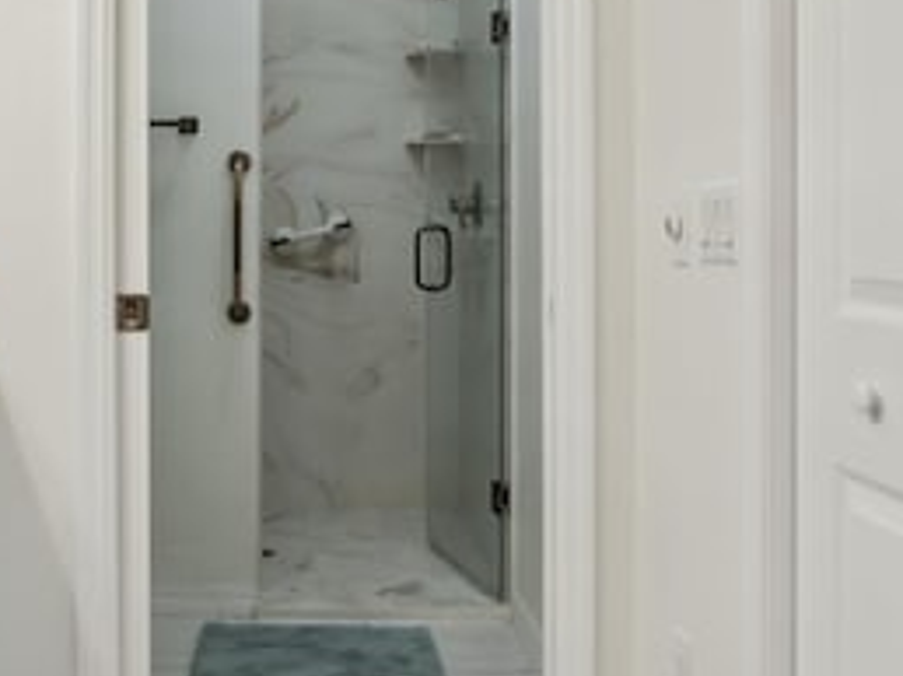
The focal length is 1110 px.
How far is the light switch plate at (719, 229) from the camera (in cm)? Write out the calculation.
Edge pixels: (717, 182), (716, 266)
Physical span ≈ 12.2 cm
Span in the image = √((717 - 716)² + (266 - 182)²) = 84 px
Depth = focal length × physical span / span in the image = 1110 × 12.2 / 84 = 161.2 cm
